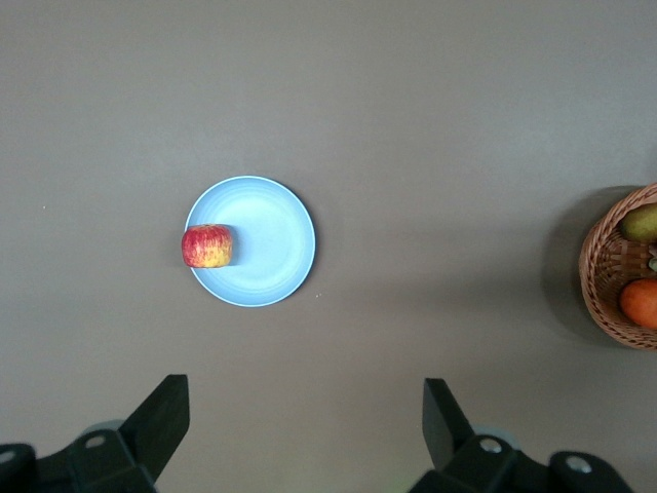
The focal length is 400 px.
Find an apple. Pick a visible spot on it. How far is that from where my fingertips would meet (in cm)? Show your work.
Where the fingertips would meet: at (306, 401), depth ≈ 16.4 cm
Apple: at (206, 245), depth ≈ 55.8 cm
Ahead = object depth − fingertip depth = 55.8 − 16.4 = 39.4 cm
Right of the fingertips ≈ -16.5 cm
Down from the fingertips ≈ -6.9 cm
Distance = √(ahead² + right² + down²) = √(39.4² + (-16.5)² + (-6.9)²) = 43.3 cm
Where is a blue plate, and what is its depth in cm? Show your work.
Position in the image: (268, 221)
Opposite edges: (240, 177), (262, 305)
Apparent span = √((262 − 240)² + (305 − 177)²) = 130 px
Real span ≈ 20.0 cm
Distance from the camera = focal length × real span ÷ apparent span = 400 × 20.0 ÷ 130 = 61.5 cm
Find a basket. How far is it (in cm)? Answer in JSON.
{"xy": [612, 261], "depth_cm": 59.3}
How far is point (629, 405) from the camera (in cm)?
64.4
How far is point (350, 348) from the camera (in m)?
0.647
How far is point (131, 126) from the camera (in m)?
0.606
